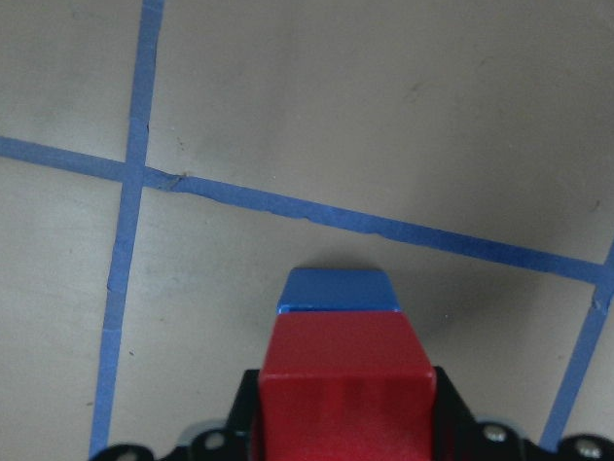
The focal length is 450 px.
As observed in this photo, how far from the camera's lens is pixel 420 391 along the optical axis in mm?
137

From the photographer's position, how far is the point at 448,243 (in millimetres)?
220

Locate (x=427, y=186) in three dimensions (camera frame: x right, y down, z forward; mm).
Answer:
(58, -21, 216)

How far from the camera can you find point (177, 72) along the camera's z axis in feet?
0.69

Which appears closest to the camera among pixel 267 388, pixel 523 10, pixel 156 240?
pixel 267 388

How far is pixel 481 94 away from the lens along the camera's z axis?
206 mm

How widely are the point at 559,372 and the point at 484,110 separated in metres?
0.14

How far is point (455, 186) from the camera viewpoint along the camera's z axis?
21.5 cm

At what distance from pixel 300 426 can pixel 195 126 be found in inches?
5.66

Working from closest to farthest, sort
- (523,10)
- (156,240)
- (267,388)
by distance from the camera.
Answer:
(267,388) → (523,10) → (156,240)

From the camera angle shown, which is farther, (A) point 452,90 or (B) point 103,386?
(B) point 103,386

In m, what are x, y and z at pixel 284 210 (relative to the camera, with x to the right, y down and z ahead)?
(-0.011, -0.010, 0.222)

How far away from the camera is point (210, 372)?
9.53 inches

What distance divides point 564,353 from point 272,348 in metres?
0.16

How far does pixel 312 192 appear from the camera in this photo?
8.64 inches

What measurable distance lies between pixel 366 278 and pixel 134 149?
12.8 centimetres

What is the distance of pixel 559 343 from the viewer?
0.746ft

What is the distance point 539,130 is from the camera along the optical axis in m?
0.21

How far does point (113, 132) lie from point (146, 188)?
0.100 feet

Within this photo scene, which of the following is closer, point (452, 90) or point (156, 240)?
point (452, 90)

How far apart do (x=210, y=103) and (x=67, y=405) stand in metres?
0.18

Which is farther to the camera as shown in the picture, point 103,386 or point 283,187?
point 103,386

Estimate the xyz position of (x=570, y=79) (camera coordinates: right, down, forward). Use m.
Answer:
(0.119, -0.068, 0.202)
